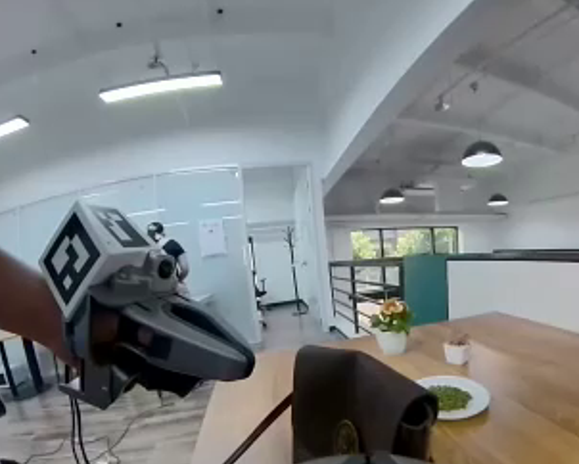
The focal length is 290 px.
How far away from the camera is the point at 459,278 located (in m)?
1.19

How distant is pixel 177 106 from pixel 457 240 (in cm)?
554.5

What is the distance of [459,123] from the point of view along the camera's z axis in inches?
178.28

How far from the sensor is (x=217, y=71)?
3.00 metres

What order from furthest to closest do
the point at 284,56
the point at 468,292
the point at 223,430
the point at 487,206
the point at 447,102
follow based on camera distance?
the point at 487,206, the point at 447,102, the point at 284,56, the point at 468,292, the point at 223,430

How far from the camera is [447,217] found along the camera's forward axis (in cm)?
551.9

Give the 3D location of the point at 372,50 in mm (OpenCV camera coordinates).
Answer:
(605, -1574, 2349)

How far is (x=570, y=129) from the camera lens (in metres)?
3.83

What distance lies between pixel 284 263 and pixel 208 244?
1.76 metres

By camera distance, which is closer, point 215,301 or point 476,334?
point 476,334

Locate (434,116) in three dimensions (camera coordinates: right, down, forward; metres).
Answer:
(2.228, -2.032, 4.429)

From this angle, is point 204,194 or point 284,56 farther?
point 204,194

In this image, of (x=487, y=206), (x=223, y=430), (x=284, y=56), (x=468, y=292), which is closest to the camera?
(x=223, y=430)

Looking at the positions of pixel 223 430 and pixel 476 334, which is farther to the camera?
pixel 476 334

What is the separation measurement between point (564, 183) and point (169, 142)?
6.89 metres

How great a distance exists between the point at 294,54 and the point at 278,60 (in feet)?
0.66

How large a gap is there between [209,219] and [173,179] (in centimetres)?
76.3

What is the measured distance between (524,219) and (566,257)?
605.0 centimetres

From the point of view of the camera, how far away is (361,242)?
561.8cm

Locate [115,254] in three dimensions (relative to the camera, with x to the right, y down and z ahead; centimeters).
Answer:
(-13.4, 1.1, 22.4)

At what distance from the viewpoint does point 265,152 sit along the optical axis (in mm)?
4197

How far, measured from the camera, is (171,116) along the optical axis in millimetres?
4241

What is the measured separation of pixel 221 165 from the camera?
4.19 meters
